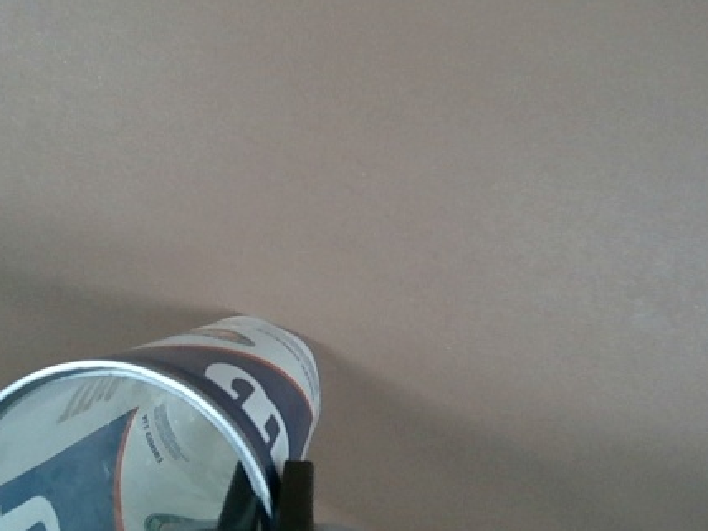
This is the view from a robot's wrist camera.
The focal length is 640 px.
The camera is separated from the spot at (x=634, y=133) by 340mm.
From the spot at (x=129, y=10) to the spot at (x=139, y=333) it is 169mm.
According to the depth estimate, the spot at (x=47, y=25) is 329mm from the camera.
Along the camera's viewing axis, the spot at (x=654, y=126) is 341mm out.
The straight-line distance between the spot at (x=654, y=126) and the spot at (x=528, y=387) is 150mm.
